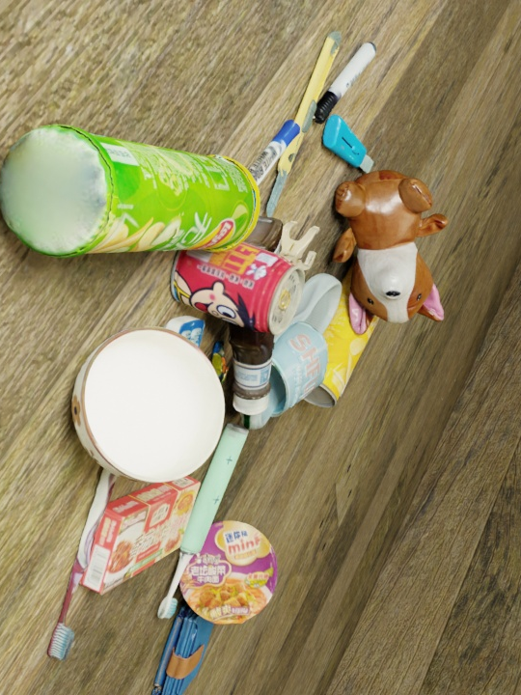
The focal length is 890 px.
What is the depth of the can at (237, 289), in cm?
72.9
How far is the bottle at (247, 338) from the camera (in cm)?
83.6
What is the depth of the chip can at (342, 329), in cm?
115.8
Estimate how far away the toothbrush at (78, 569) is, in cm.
73.9
